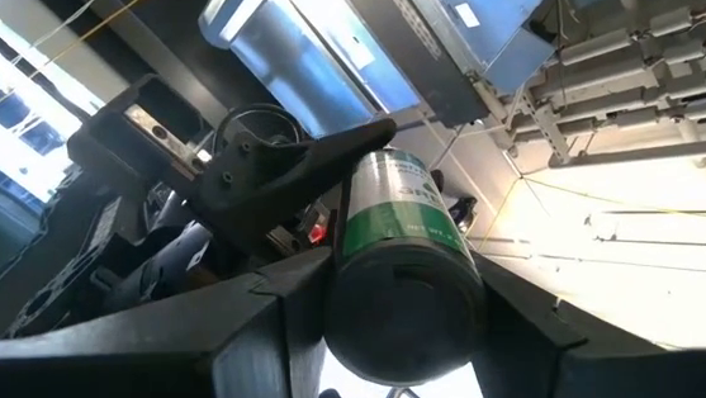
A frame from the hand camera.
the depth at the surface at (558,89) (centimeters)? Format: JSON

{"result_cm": 140.0}

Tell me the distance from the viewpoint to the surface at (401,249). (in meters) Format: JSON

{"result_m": 0.081}

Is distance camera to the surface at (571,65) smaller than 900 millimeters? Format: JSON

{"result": false}

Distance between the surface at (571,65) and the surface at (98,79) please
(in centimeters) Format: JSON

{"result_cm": 220.9}

